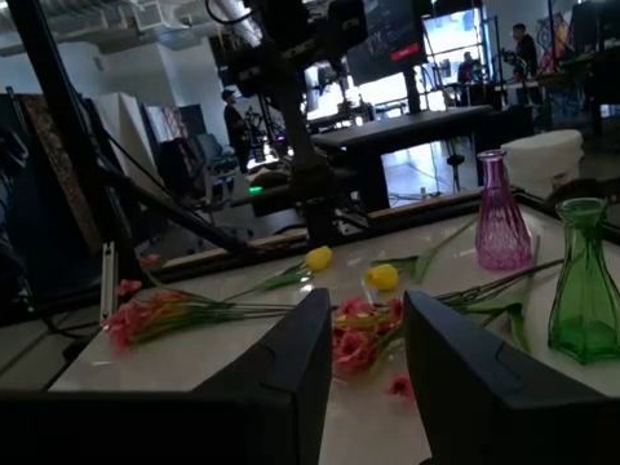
With sorted(objs, key=lambda o: -o.x), would the green vase appear after or before a detection at the image's centre column?
A. after
B. before
B
Sorting detections by x descending, would the green vase come before or after an object sitting exactly at the image centre?
A. after
B. before
B
